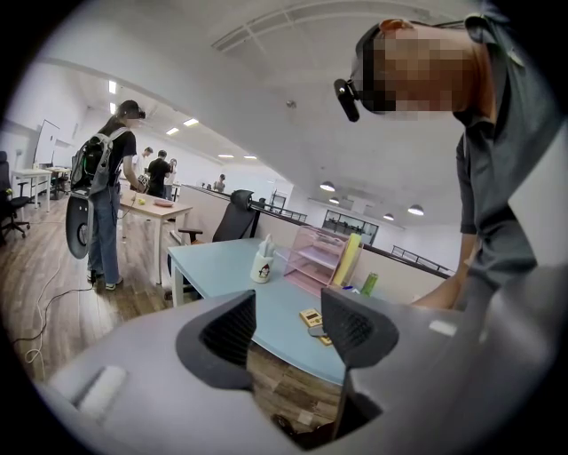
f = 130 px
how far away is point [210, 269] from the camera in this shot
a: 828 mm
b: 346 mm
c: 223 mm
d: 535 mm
d: 535 mm
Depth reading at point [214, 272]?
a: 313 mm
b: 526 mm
b: 526 mm
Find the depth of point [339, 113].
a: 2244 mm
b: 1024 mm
a: 2244 mm
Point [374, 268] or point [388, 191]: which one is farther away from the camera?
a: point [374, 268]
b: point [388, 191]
b: point [388, 191]
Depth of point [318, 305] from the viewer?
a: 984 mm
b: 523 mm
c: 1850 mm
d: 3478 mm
b: 523 mm
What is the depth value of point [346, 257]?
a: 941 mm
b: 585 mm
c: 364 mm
b: 585 mm
